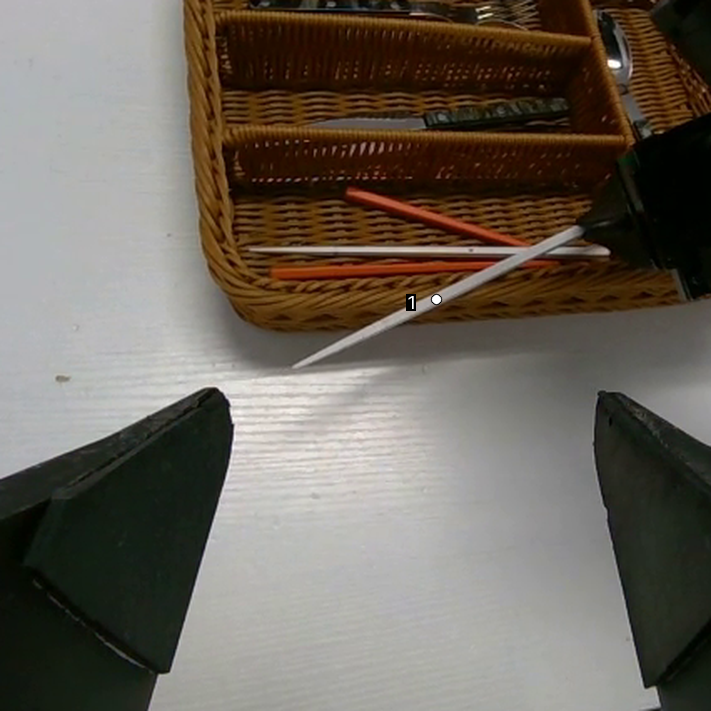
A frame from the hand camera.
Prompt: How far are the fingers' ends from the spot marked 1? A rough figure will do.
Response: 198 mm

